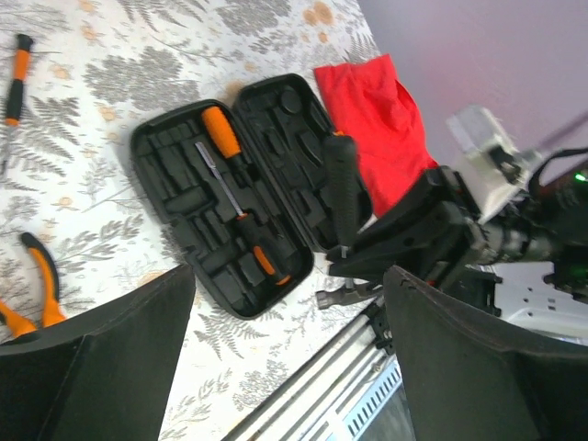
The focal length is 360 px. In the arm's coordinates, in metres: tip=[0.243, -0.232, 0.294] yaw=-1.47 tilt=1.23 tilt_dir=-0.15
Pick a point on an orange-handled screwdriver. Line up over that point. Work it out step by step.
Orange-handled screwdriver: at (23, 40)
Spot straight below the gripper: (135, 302)
Offset right in the picture ≈ -0.135 m
Offset up in the picture ≈ 0.248 m
Picture right, in the arm's axes = (cos(yaw), sin(yaw)) = (cos(-1.47), sin(-1.47)) = (0.101, -0.995)
Picture up, in the arm's axes = (-sin(yaw), cos(yaw)) = (0.995, 0.101)
Move = offset right * picture right + offset up * picture up = -0.135 * (0.101, -0.995) + 0.248 * (0.995, 0.101) = (0.233, 0.159) m
New position = tip + move = (0.243, -0.232) + (0.233, 0.159) = (0.476, -0.073) m
Length of the move = sqrt(0.233^2 + 0.159^2) = 0.282 m
Lined up before the move (within 0.02 m)? 0.282 >= 0.02, so no
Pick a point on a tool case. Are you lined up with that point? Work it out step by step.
Tool case: at (280, 123)
Spot straight below the gripper: (135, 302)
Offset right in the picture ≈ 0.161 m
Offset up in the picture ≈ 0.254 m
Picture right, in the arm's axes = (cos(yaw), sin(yaw)) = (cos(-1.47), sin(-1.47)) = (0.101, -0.995)
Picture up, in the arm's axes = (-sin(yaw), cos(yaw)) = (0.995, 0.101)
Move = offset right * picture right + offset up * picture up = 0.161 * (0.101, -0.995) + 0.254 * (0.995, 0.101) = (0.269, -0.135) m
New position = tip + move = (0.243, -0.232) + (0.269, -0.135) = (0.512, -0.367) m
Length of the move = sqrt(0.269^2 + (-0.135)^2) = 0.301 m
Lined up (within 0.02 m)? 0.301 >= 0.02, so no
